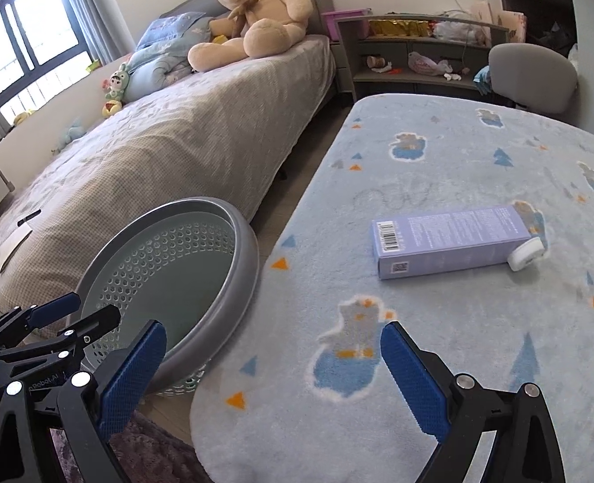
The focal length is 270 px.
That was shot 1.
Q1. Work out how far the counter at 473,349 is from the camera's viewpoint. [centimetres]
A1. 16.4 centimetres

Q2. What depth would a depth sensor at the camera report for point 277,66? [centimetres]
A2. 90.7 centimetres

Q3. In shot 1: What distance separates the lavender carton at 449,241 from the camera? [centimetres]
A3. 19.8 centimetres

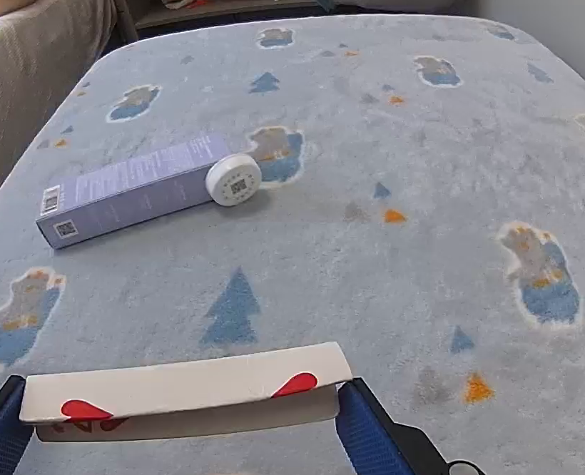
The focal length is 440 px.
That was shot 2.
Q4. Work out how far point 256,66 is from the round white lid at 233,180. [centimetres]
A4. 26.1 centimetres

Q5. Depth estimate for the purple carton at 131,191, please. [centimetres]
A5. 28.8 centimetres

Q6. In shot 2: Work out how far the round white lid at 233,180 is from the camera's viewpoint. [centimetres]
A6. 29.6 centimetres

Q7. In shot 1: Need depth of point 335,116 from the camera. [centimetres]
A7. 149.8 centimetres

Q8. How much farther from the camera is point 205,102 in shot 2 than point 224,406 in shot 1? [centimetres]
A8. 26.2 centimetres

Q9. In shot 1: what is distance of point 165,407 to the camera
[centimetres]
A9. 57.5 centimetres

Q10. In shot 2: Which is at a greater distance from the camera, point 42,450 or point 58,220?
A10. point 58,220

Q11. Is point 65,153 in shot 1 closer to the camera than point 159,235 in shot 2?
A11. no

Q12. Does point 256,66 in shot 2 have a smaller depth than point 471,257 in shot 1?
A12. no

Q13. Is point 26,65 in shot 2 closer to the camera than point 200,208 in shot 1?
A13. no

